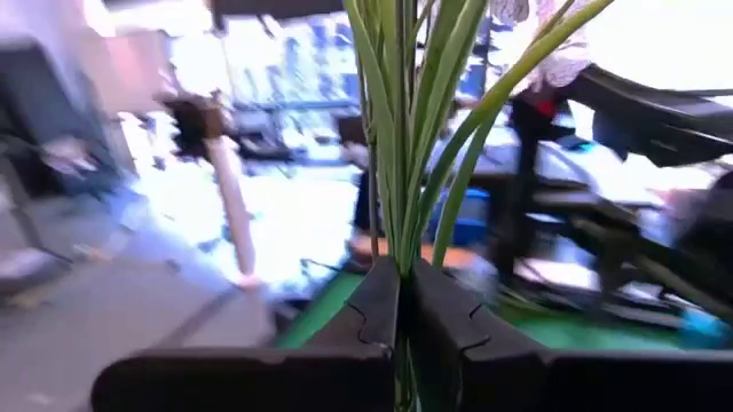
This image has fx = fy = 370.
Estimate the true distance between the spot at pixel (6, 278) and the spot at pixel (559, 307). Answer in millimetres. Answer: 3525 mm.
At what distance from the camera does the bunched stems located at (402, 136) appear? Answer in millimetres. Answer: 106 mm.
Less than 6000 mm between the lens and the spot at pixel (262, 271)? True or false? Answer: True.
What is the depth value of the spot at pixel (559, 307)? Answer in millimetres. Answer: 701 mm.
Could you check if the spot at pixel (598, 258) is closer to the camera than 700 mm? True or false? Answer: True.
Compute the depth of the spot at pixel (261, 358) in camera coordinates. Answer in millimetres. Answer: 35 mm.
farther from camera: the spot at pixel (225, 188) than the spot at pixel (467, 313)? True or false? Answer: True.
